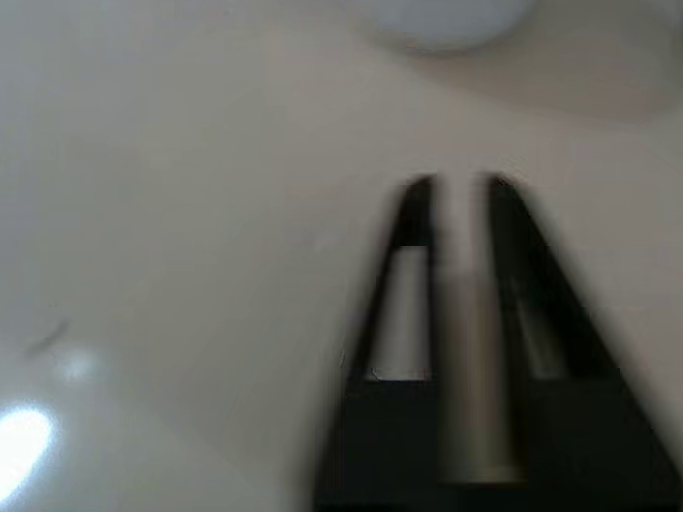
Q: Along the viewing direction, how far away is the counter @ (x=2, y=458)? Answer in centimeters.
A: 12.8 cm
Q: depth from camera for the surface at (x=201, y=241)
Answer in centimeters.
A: 15.5 cm
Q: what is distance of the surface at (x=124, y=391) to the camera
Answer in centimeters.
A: 13.4 cm
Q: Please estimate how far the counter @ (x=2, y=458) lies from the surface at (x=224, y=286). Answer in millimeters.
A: 53 mm
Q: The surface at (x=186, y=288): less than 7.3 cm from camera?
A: nope
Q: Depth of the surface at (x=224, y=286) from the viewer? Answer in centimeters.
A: 14.8 cm
